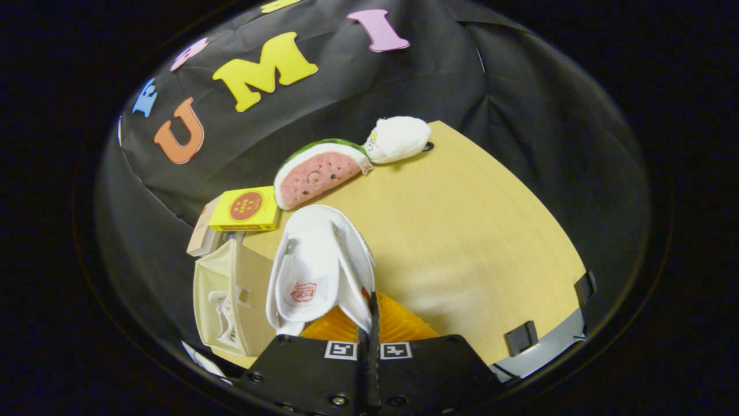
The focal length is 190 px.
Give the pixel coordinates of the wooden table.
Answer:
(473, 242)

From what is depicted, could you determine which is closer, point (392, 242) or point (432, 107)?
point (392, 242)

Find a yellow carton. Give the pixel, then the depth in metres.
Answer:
[245, 209], 0.486 metres

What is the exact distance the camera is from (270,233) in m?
0.50

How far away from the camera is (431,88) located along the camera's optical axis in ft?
1.94

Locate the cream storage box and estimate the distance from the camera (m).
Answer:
[257,271], 0.294 m

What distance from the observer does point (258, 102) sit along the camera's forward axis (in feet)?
1.54

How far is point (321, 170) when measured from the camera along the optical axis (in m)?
0.46

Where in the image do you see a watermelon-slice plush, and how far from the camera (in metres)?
[317,173], 0.460 metres

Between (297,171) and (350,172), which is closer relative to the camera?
(297,171)

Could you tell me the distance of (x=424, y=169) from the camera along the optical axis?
0.49 meters

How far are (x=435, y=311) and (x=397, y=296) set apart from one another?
75mm

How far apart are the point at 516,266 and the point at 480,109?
879 mm

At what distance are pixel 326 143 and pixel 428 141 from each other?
329 mm

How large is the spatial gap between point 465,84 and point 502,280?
0.90 metres

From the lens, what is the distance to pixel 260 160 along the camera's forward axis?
0.65 m

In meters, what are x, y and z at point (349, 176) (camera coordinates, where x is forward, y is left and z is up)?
(0.506, 0.072, 0.111)

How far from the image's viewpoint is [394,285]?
1.014ft

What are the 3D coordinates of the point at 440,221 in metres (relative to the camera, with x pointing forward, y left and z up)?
(0.370, -0.135, -0.024)

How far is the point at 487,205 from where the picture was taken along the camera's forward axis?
356mm

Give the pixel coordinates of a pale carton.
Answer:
(202, 237)

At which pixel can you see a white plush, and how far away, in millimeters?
(398, 138), 441 millimeters

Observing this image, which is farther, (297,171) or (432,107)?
(432,107)
